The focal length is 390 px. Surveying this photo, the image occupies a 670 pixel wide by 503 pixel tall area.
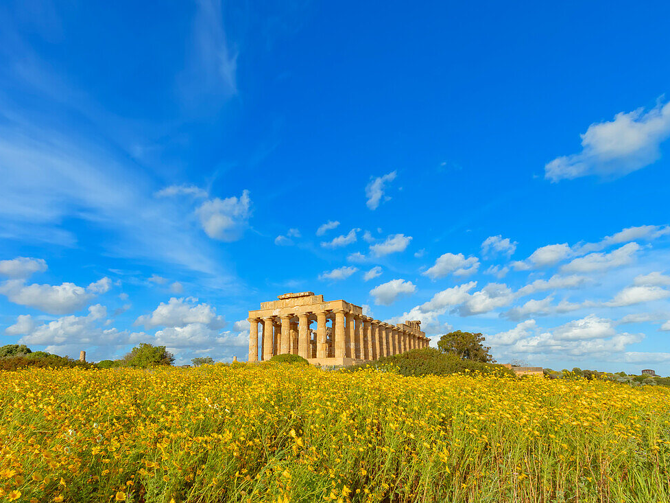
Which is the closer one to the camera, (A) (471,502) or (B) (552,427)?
(A) (471,502)

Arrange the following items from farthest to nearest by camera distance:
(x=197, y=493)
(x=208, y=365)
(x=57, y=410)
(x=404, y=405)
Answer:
(x=208, y=365) → (x=404, y=405) → (x=57, y=410) → (x=197, y=493)

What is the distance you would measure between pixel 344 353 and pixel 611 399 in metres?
31.4

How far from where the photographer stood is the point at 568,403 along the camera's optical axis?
278 inches

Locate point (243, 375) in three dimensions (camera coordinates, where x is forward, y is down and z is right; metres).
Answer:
(11.11, 3.62, -2.66)

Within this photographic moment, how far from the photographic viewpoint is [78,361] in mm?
21570

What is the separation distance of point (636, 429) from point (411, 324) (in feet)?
197

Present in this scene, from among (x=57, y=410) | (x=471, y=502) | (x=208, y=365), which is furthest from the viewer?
(x=208, y=365)

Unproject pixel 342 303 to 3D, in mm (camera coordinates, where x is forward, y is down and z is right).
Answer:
(38241, 5332, 711)

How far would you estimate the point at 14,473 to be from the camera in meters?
2.57

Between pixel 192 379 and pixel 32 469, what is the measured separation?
24.6 ft

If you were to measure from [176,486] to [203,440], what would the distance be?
569 mm

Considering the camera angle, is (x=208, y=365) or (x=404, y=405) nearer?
(x=404, y=405)

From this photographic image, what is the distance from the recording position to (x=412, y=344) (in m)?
61.9

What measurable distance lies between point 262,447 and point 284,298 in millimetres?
39290

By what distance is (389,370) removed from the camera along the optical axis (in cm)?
1246

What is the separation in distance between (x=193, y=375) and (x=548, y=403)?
31.6 ft

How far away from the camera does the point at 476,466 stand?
528 centimetres

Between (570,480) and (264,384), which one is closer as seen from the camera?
(570,480)

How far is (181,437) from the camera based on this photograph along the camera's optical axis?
431cm

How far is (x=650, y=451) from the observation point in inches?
214

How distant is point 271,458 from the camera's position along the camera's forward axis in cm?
447

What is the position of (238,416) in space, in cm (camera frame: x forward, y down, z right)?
(521, 226, -130)
